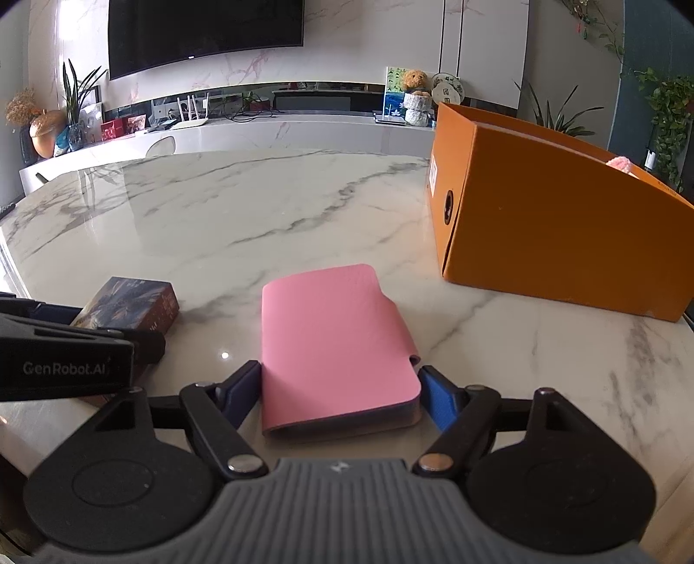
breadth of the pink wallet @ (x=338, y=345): 6.8 centimetres
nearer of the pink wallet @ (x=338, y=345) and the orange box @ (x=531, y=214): The pink wallet
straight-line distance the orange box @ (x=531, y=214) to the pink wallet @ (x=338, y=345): 15.7 centimetres
